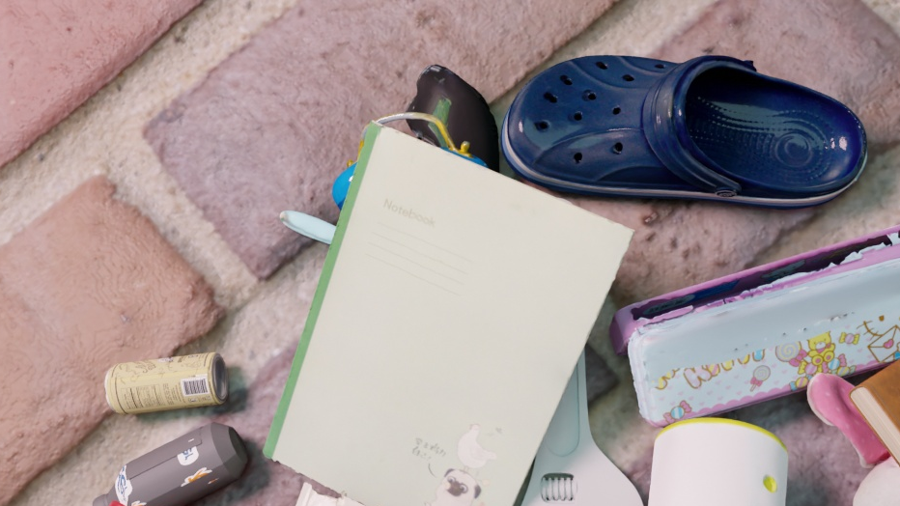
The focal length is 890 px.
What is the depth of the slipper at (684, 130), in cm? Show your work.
Edges: (504, 116), (866, 139)
Actual size parallel to the image plane ≈ 25.2 cm
Apparent size = √((866 - 504)² + (139 - 116)²) = 363 px
Distance from the camera = focal length × actual size / apparent size = 890 × 25.2 / 363 = 61.8 cm
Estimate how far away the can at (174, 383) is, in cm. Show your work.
Edges: (104, 391), (227, 377)
Actual size parallel to the image plane ≈ 9.0 cm
Apparent size = √((227 - 104)² + (391 - 377)²) = 124 px
Distance from the camera = focal length × actual size / apparent size = 890 × 9.0 / 124 = 64.6 cm
